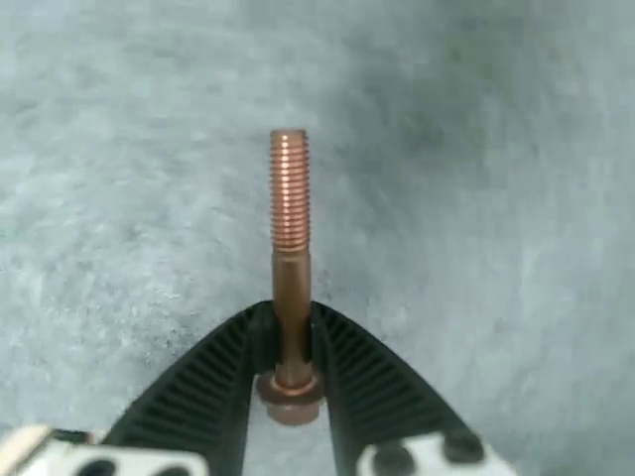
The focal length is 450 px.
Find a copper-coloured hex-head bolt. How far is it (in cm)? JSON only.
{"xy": [294, 382], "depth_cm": 11.5}
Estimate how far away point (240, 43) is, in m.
0.181
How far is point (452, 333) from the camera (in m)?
0.234
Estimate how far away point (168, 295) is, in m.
0.209
